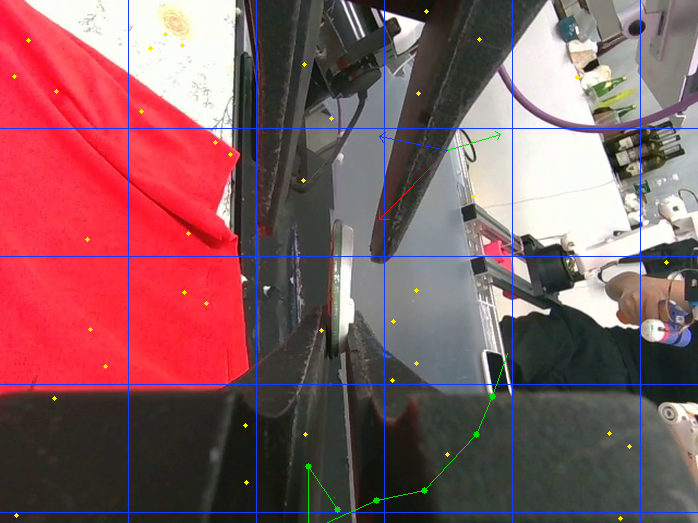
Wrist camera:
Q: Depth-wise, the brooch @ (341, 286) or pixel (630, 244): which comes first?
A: The brooch @ (341, 286)
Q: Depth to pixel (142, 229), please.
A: 29.7 cm
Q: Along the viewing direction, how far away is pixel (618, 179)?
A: 202.1 cm
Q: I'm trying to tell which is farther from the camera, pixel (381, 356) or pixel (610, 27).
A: Pixel (610, 27)
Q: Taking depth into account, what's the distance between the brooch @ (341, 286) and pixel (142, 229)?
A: 22.5 cm
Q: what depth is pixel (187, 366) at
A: 29.4 cm
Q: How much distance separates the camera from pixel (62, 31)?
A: 29.0 cm
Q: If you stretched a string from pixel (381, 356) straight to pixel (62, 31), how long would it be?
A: 33.2 cm
